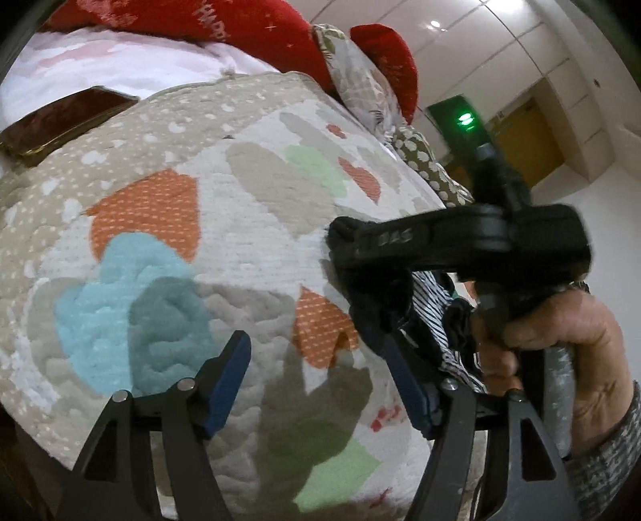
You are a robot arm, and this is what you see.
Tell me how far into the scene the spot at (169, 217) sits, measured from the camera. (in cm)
12.7 cm from the camera.
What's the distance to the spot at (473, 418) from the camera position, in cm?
Estimated at 5.3 cm.
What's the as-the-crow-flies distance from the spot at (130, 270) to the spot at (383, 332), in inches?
I'd say 6.8 in.
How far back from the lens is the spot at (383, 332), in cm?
I'd say 17.9 cm.
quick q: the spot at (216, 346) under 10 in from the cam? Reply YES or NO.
YES
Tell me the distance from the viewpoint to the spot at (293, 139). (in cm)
Roughly 29.4 cm from the viewpoint.
